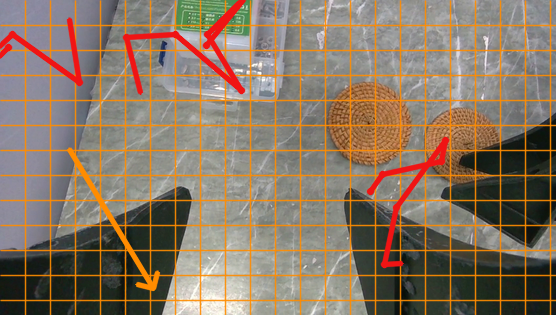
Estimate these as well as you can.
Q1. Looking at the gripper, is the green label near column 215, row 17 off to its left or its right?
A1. Left.

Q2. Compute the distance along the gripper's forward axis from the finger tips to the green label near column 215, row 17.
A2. Around 20.8 cm.

